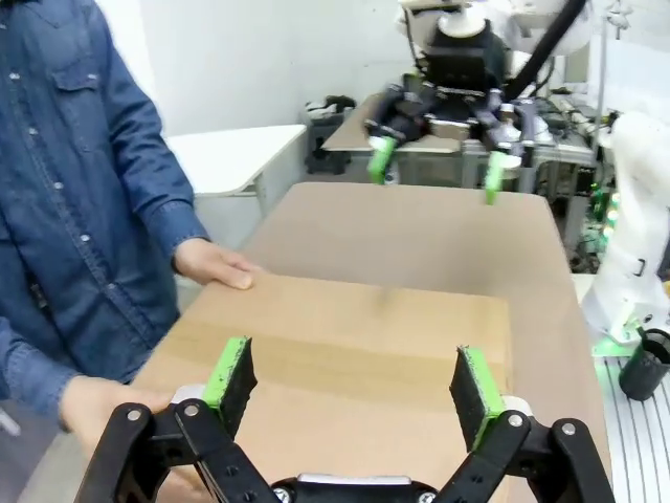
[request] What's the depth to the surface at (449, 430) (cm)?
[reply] I'd estimate 28.0 cm.
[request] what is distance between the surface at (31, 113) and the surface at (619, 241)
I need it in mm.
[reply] Best guess: 861 mm.
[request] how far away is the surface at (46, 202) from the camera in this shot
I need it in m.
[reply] That's 0.387 m.
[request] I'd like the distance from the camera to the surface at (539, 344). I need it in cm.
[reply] Around 43.3 cm.
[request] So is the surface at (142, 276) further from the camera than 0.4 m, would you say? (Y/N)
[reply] Y
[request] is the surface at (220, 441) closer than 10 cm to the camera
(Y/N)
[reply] Y
